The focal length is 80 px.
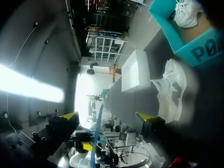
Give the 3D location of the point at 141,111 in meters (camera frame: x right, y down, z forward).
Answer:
(0.242, 0.219, 0.567)

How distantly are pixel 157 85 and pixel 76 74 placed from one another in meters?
5.08

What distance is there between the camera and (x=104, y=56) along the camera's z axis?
4.99m

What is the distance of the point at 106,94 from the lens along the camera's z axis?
300.1cm

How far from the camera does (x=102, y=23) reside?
3930 millimetres

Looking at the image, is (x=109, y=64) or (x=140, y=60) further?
(x=109, y=64)

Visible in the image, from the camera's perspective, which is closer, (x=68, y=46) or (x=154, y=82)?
(x=154, y=82)

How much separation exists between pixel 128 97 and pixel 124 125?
1893 mm

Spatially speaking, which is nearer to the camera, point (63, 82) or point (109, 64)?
point (63, 82)

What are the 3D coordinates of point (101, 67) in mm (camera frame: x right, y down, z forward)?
(-698, -1104, 5011)

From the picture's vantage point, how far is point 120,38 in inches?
116.59

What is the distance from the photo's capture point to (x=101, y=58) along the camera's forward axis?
4.78 m

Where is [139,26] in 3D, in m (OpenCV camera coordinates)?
(0.944, -1.893, 1.902)

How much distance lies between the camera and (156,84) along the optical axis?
23.4 cm

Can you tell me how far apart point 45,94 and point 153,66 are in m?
3.42

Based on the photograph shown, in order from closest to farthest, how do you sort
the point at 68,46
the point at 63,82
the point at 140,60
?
the point at 140,60 < the point at 68,46 < the point at 63,82

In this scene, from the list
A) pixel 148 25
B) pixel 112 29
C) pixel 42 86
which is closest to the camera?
pixel 148 25

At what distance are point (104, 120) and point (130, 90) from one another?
383.4 cm

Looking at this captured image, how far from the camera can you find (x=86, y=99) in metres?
1.73

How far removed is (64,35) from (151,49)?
3758 mm

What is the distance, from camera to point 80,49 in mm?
4472

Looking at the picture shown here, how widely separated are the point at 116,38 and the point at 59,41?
2.64 meters

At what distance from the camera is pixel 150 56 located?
0.48 metres
